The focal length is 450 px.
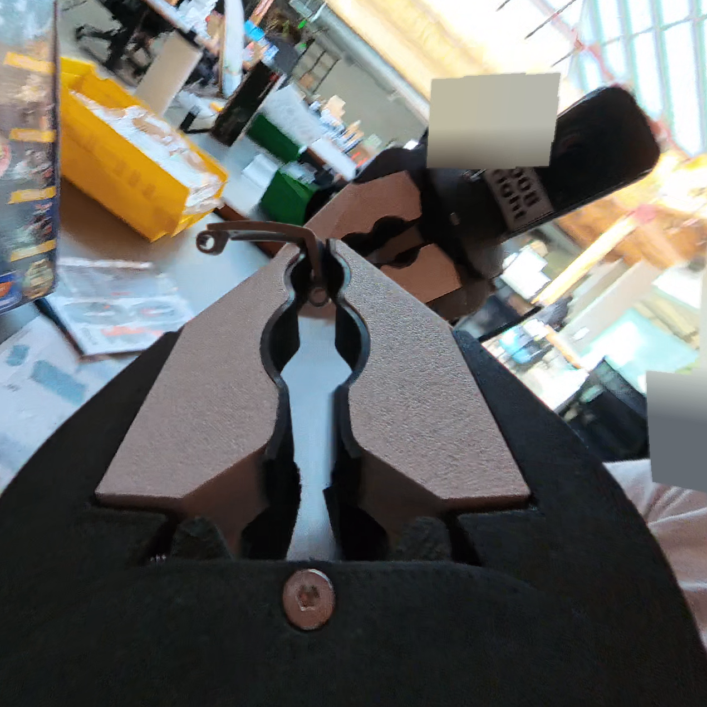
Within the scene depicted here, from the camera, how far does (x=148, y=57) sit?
421.3cm

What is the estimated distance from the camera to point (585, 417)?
6.825 ft

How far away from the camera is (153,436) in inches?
2.92

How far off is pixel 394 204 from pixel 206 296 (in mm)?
451

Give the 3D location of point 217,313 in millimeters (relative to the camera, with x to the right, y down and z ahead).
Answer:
(-31, -10, 99)

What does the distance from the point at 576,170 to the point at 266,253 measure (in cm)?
74.2

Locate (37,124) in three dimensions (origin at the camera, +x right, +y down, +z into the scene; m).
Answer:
(-0.228, -0.166, 0.286)

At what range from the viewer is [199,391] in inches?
3.22

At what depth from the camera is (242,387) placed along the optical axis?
8.3 cm

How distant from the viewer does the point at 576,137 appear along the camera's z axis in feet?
0.66

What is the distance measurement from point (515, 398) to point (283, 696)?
0.184ft

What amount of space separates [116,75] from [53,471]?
4954 mm

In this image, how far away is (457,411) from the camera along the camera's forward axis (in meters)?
0.08

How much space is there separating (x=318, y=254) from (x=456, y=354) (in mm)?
55

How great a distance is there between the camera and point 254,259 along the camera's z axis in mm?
818

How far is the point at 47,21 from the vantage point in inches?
10.59

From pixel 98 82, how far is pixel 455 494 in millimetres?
848

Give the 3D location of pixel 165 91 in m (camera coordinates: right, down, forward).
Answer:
(-0.402, -0.563, 0.855)
